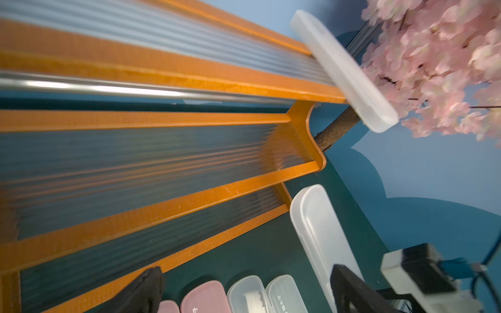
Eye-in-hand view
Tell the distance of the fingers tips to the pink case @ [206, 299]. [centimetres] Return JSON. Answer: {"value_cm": 26}
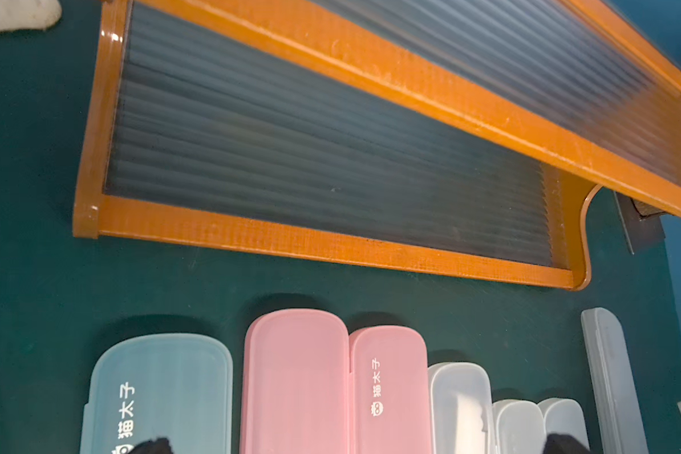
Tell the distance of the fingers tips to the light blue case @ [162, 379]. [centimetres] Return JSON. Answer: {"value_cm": 16}
